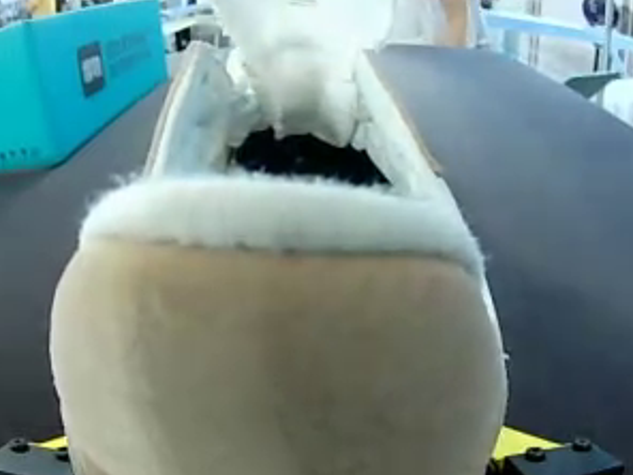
what is distance between the point at (533, 28) and the point at (18, 247)
In cm, please. No need to be exact. Tell me briefly.
Roughly 211 centimetres.
I need the actual distance from the point at (565, 178) to the point at (610, 334), not the on-screen one. In cm, please. No need to be exact. Tell me briefly.
It comes to 18 centimetres.
Which is nearest the camera out of the point at (610, 334) and the point at (550, 416)? Tell me briefly.
Going with the point at (550, 416).
In this picture, how far from the camera is the point at (552, 172)? In cm, please. No need to be exact. Tell me briefly.
It's 33 centimetres away.
Determine the distance from the point at (552, 172) to the point at (22, 334). In cm, please. No need to be exact. Tell me briefly.
It comes to 38 centimetres.
Give me the depth of the point at (533, 28). In cm, please. No need to be exact. Tell me briefly.
About 172 centimetres from the camera.
How far back from the lens is the point at (565, 178)? In cm, please. No need to be exact. Tell me briefly.
Approximately 32 centimetres.
How far does the camera sit from the point at (18, 247)? In cm, please. No need to be exact. Tell me briefly.
Around 25 centimetres.
